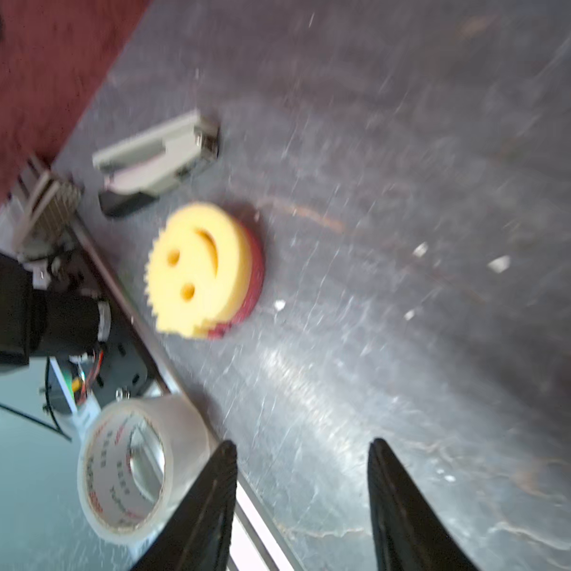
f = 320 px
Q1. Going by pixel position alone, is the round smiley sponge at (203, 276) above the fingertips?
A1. yes

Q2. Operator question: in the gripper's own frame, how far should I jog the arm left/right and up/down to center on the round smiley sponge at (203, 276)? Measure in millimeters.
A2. 76 left, 25 down

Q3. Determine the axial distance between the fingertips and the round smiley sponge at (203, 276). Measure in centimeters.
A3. 16.7

